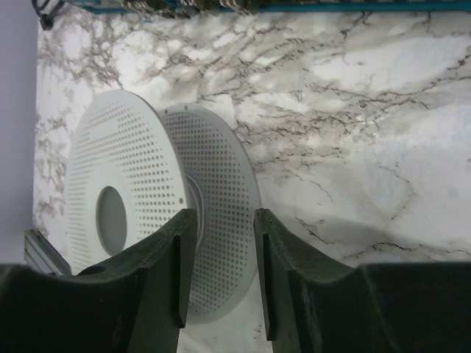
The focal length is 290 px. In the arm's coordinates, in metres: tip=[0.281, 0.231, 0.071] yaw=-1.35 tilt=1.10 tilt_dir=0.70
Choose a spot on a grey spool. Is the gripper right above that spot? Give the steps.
Grey spool: pixel (213, 156)
Going straight down, the gripper lands at: (287, 209)
Error right in the image ≈ -0.067 m
Error up in the image ≈ 0.042 m
Image right, in the arm's axes = (cos(yaw), sin(yaw)) = (cos(-1.35), sin(-1.35)) = (0.219, -0.976)
Image up, in the arm's axes = (-sin(yaw), cos(yaw)) = (0.976, 0.219)
Move = error right × image right + error up × image up = -0.067 × (0.219, -0.976) + 0.042 × (0.976, 0.219) = (0.026, 0.075) m
Target = tip + move = (0.281, 0.231) + (0.026, 0.075) = (0.307, 0.306) m
Distance to move = √(0.026² + 0.075²) = 0.079 m
Lined up (within 0.02 m)? 0.079 ≥ 0.02, so no
